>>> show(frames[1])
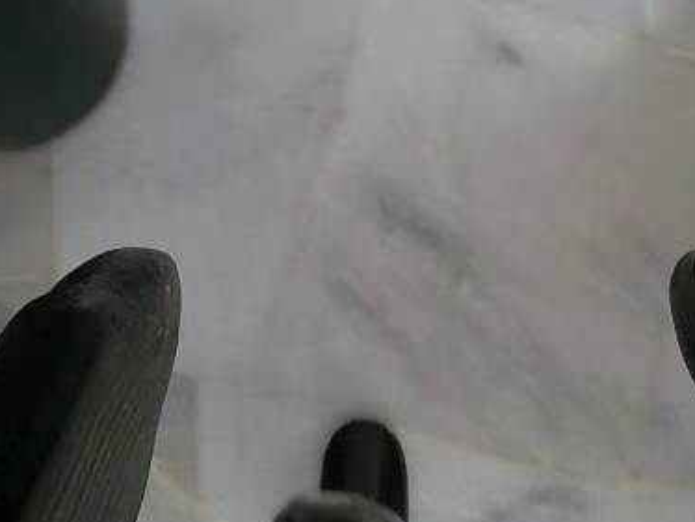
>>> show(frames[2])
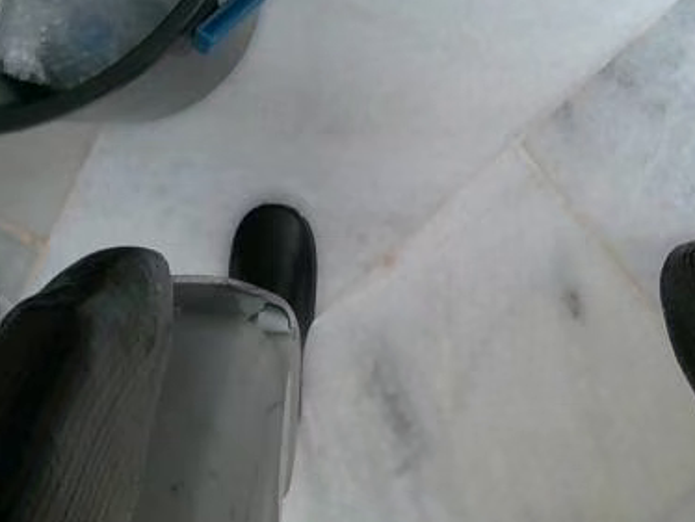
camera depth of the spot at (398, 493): 633 millimetres
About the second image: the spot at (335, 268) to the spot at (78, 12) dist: 277 millimetres
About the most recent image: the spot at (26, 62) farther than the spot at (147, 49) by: 206 millimetres
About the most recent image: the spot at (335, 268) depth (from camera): 617 millimetres
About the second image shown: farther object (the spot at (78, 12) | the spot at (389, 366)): the spot at (389, 366)
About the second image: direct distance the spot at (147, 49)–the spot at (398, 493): 440 millimetres
